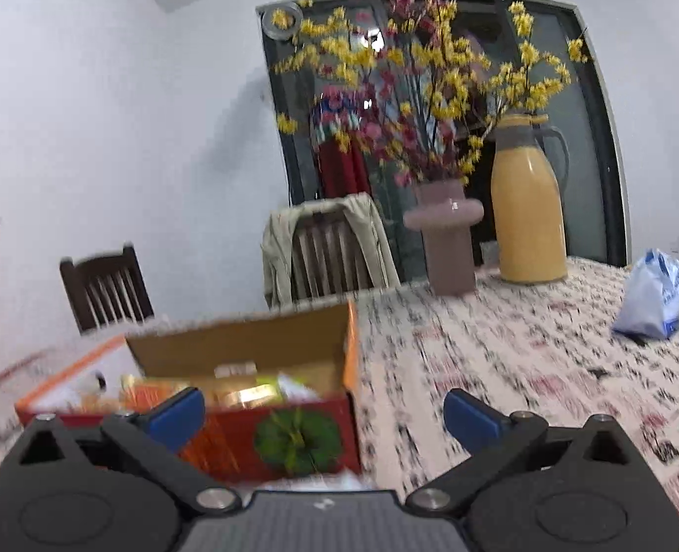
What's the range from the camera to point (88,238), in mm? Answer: 1033 millimeters.
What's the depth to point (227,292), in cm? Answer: 198.0 centimeters.
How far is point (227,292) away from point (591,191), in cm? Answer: 254.7 centimeters.
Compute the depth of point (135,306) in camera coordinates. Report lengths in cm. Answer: 121.1 centimeters.
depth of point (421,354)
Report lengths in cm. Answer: 41.0 centimeters.
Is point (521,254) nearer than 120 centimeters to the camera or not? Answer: Yes.
